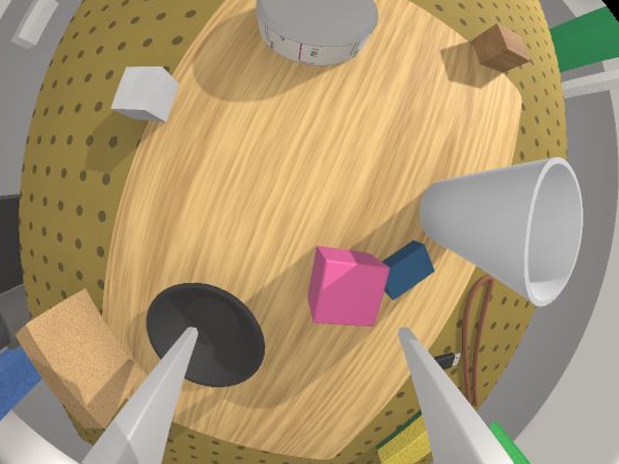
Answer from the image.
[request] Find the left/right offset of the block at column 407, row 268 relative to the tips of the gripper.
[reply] 3.1in right
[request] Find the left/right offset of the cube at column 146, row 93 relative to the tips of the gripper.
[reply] 3.8in left
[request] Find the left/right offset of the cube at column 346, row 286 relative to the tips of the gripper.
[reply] 1.1in right
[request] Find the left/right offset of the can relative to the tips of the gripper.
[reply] 0.4in right
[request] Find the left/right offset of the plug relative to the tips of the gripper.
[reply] 6.1in right
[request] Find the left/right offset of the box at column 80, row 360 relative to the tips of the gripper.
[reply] 7.0in left
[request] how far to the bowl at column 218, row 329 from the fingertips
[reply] 3.7in
